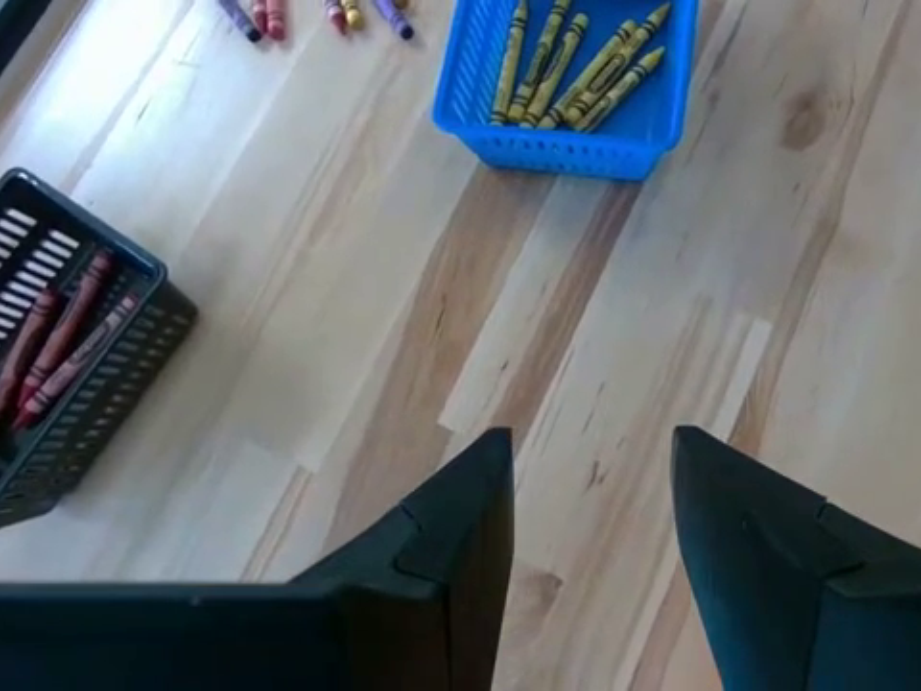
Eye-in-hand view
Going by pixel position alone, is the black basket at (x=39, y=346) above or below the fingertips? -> above
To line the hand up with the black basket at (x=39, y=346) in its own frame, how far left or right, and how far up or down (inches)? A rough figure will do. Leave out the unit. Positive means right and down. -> -11, 2
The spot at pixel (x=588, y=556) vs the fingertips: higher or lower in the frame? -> lower
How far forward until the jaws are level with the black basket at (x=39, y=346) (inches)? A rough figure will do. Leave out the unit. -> 9
